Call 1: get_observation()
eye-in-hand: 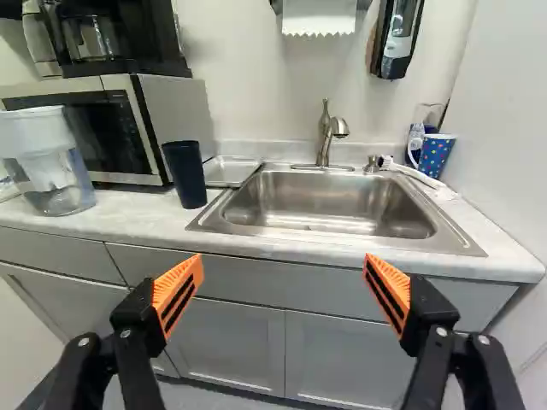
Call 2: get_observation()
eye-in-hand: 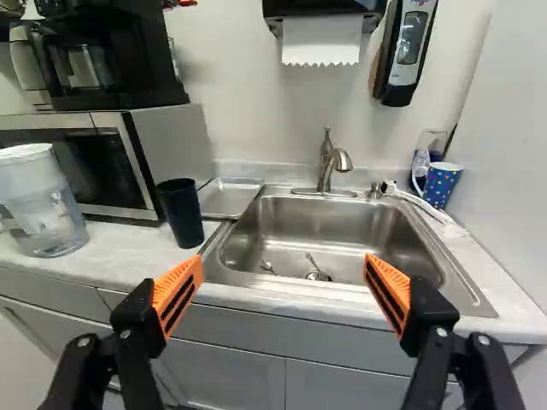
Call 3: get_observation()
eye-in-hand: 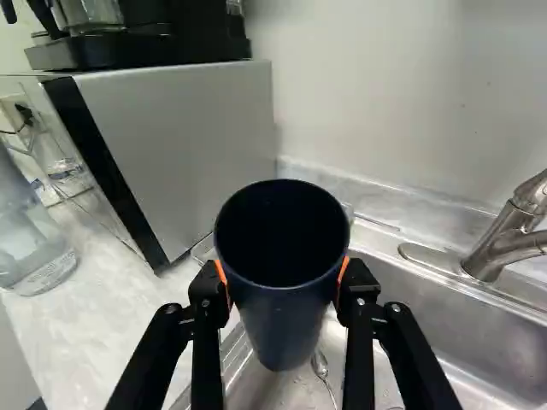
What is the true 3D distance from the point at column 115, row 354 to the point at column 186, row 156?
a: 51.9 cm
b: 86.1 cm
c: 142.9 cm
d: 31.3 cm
d
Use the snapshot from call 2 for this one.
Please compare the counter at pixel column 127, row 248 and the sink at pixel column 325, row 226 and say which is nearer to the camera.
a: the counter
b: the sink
a
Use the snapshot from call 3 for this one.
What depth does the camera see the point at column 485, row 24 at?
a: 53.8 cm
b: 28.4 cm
b
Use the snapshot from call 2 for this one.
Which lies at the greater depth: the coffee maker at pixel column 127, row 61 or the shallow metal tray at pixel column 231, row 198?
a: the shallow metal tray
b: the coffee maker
a
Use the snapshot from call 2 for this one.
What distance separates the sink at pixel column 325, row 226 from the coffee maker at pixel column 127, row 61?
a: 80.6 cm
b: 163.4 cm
a
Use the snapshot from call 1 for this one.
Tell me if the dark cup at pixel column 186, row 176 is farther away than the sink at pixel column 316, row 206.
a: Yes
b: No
b
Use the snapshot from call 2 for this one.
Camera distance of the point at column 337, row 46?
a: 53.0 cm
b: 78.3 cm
a
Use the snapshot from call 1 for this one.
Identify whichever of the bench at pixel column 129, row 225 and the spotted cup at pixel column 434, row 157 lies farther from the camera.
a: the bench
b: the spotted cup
b
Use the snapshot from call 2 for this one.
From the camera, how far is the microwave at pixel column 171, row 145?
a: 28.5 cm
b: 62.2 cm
b
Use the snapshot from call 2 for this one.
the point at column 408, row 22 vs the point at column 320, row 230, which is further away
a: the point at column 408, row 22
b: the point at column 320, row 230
b
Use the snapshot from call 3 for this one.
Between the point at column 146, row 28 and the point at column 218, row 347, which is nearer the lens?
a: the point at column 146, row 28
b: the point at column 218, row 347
b
